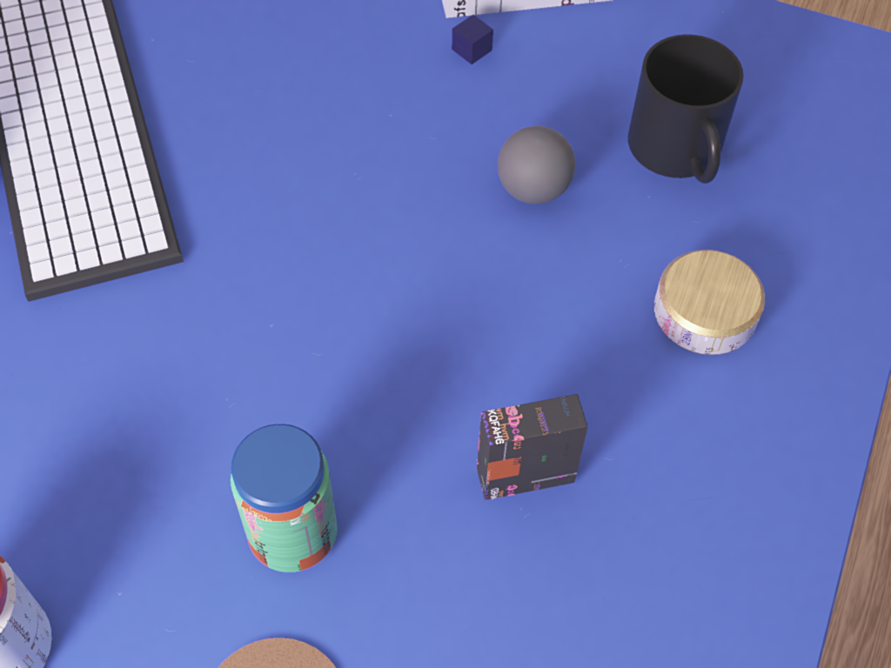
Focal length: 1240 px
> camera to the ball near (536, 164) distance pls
roughly 103.4 centimetres
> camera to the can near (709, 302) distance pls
roughly 99.3 centimetres
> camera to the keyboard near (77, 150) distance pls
roughly 109.0 centimetres
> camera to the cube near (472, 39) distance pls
roughly 115.3 centimetres
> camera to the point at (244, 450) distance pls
roughly 82.7 centimetres
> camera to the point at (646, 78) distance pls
roughly 104.5 centimetres
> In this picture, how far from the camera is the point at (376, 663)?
roughly 87.1 centimetres
